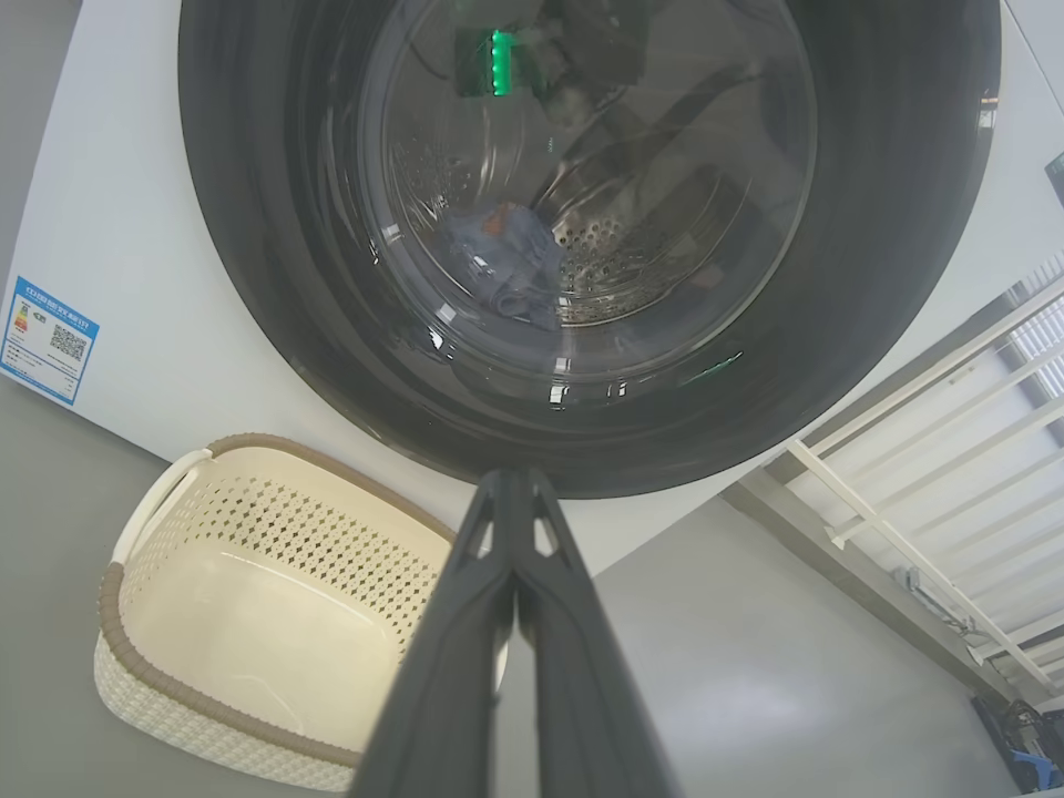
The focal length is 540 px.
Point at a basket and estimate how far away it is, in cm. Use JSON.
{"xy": [276, 558], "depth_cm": 51.7}
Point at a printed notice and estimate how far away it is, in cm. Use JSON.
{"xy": [49, 336], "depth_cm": 42.5}
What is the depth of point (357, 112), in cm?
33.1
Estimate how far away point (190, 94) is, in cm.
29.5
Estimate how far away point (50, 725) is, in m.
0.341
